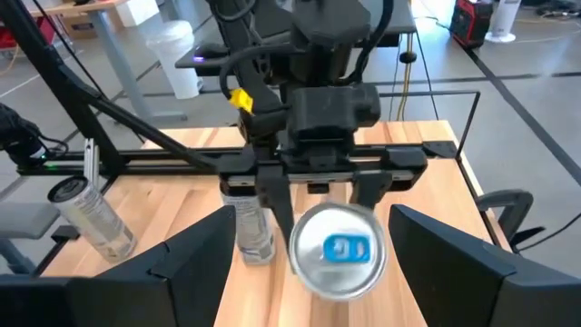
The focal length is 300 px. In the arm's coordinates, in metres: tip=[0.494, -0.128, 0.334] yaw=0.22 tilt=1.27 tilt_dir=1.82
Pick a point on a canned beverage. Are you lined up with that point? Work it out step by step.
Canned beverage: pixel (338, 252)
Where the gripper would land, going straight down: (321, 299)
Gap right in the image ≈ 0.011 m
Gap up in the image ≈ 0.018 m
Image right, in the arm's axes = (cos(yaw), sin(yaw)) = (cos(0.22), sin(0.22)) = (0.976, 0.218)
Image up, in the arm's axes = (-sin(yaw), cos(yaw)) = (-0.218, 0.976)
Move = gap right × image right + gap up × image up = 0.011 × (0.976, 0.218) + 0.018 × (-0.218, 0.976) = (0.007, 0.020) m
Goal = tip + move = (0.494, -0.128) + (0.007, 0.020) = (0.501, -0.108) m
Length of the move = √(0.007² + 0.020²) = 0.021 m
Lined up (within 0.02 m)? 0.021 ≥ 0.02, so no
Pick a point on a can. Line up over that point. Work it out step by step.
Can: pixel (255, 236)
Where the gripper would land, going straight down: (321, 299)
Gap right in the image ≈ -0.082 m
Gap up in the image ≈ 0.195 m
Image right, in the arm's axes = (cos(yaw), sin(yaw)) = (cos(0.22), sin(0.22)) = (0.976, 0.218)
Image up, in the arm's axes = (-sin(yaw), cos(yaw)) = (-0.218, 0.976)
Move = gap right × image right + gap up × image up = -0.082 × (0.976, 0.218) + 0.195 × (-0.218, 0.976) = (-0.123, 0.172) m
Goal = tip + move = (0.494, -0.128) + (-0.123, 0.172) = (0.371, 0.044) m
Length of the move = √((-0.123)² + 0.172²) = 0.211 m
Lined up before the move (within 0.02 m)? 0.211 ≥ 0.02, so no
